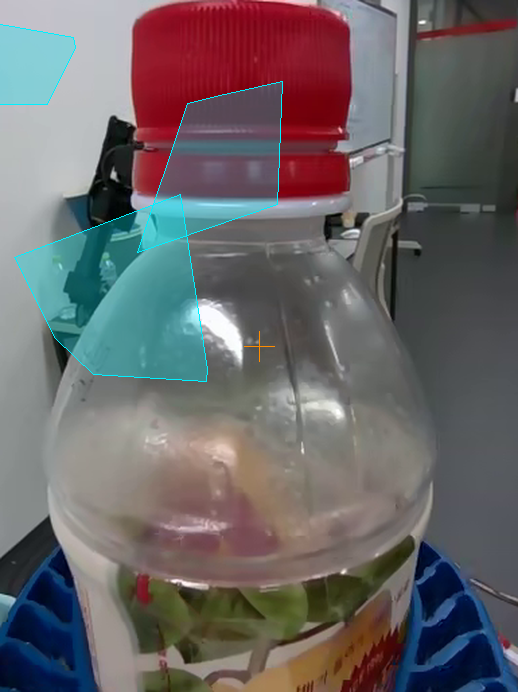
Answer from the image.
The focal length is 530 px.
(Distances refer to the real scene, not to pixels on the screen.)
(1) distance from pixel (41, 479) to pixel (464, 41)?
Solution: 5.91 m
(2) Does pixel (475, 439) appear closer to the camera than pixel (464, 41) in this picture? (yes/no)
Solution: Yes
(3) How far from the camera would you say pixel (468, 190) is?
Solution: 6.05 m
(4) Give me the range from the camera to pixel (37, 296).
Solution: 1.66 m
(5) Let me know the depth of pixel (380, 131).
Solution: 4.04 m
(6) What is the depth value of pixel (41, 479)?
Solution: 1.79 m
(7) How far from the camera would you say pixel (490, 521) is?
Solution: 1.72 m
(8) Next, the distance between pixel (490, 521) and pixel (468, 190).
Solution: 5.15 m
